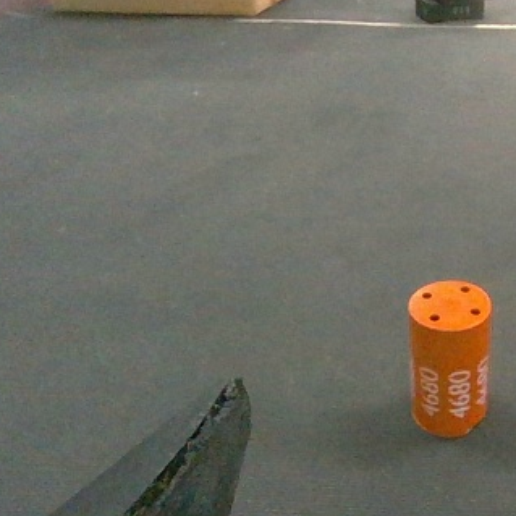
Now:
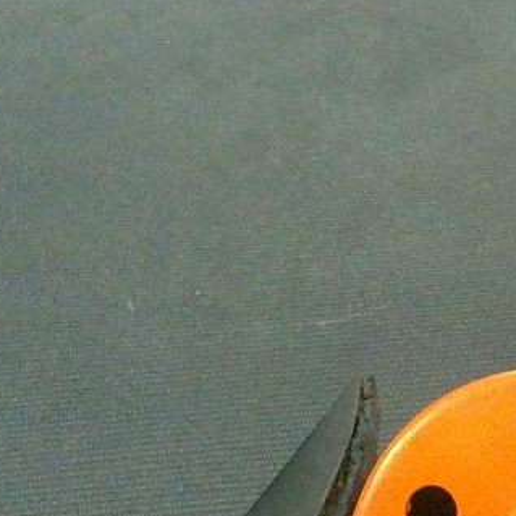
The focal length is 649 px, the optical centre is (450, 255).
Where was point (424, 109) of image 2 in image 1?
[498, 287]
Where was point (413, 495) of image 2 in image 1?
moved
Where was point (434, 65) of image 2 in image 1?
[507, 264]
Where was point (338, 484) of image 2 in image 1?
on the gripper
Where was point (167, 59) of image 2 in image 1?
[327, 245]
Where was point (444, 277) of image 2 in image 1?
[503, 381]
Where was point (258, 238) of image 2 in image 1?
[379, 347]
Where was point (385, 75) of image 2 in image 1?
[473, 266]
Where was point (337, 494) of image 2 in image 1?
on the gripper
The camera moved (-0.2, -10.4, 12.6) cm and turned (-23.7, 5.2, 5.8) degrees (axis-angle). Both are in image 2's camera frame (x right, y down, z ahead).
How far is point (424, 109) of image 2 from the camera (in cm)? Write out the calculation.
Same point in image 1: (498, 287)
Lens distortion: small
Corrected for the turn = (498, 287) rotated by (23.7, -5.2, -5.8) degrees = (428, 6)
Parallax in y = 6 - 109 = -103 px
Pixels from centre = 6 - 255 = -249 px
Depth = (focal length × move down - pixels from centre × move ahead) / parallax = (649 × (-10.4) - (-249) × 12.6) / (-103) = (-6749.6 - (-3137.4)) / (-103) = -3612.2 / (-103) = 35.1 cm
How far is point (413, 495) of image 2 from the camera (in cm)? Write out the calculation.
Same point in image 1: it moved, so can't triangulate
Depth by eye ≈ 7.4 cm
